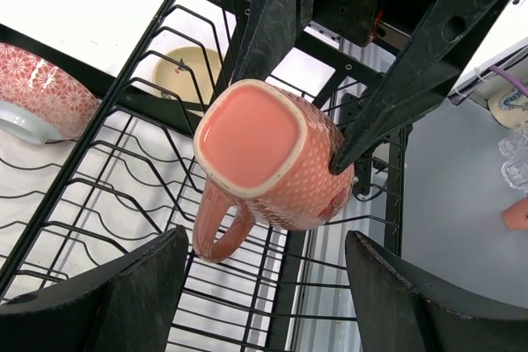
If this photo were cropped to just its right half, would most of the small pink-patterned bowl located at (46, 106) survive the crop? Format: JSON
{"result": "no"}

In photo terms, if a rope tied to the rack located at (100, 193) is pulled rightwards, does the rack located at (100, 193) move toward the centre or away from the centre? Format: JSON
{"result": "toward the centre"}

